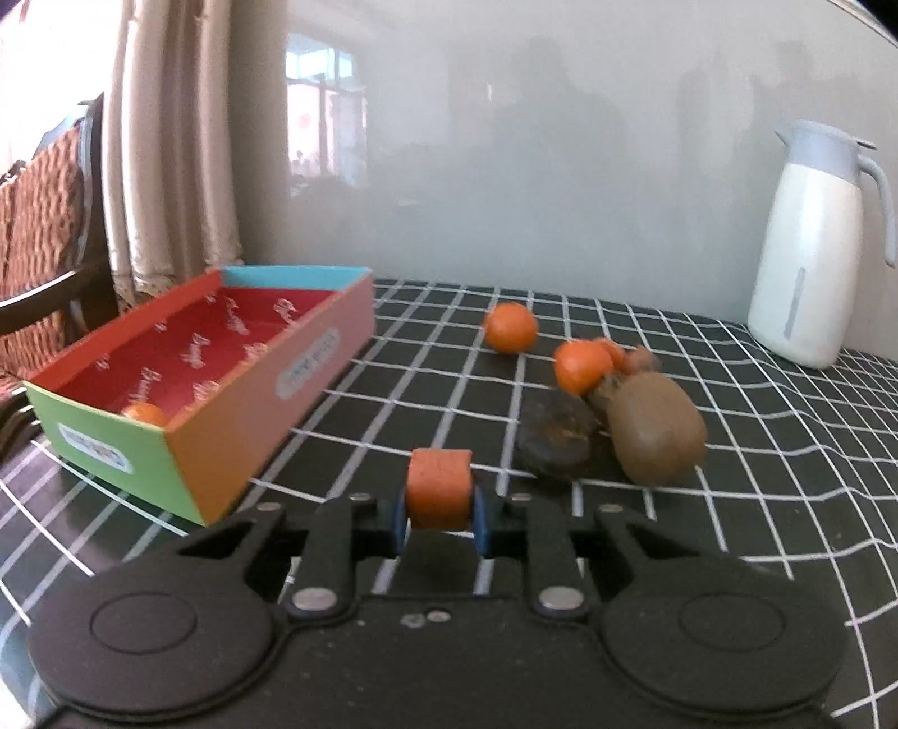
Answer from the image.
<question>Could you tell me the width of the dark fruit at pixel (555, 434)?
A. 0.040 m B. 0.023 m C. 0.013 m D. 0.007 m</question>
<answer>A</answer>
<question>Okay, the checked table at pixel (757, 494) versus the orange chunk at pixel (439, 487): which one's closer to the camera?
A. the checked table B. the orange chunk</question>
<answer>B</answer>
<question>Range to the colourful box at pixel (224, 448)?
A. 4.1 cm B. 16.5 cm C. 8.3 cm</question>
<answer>B</answer>
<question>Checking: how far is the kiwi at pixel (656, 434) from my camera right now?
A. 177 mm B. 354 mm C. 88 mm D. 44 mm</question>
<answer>A</answer>
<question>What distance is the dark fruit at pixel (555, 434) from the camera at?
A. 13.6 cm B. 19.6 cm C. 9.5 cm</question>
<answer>B</answer>
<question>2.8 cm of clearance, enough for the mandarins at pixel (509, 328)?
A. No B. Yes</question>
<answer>A</answer>
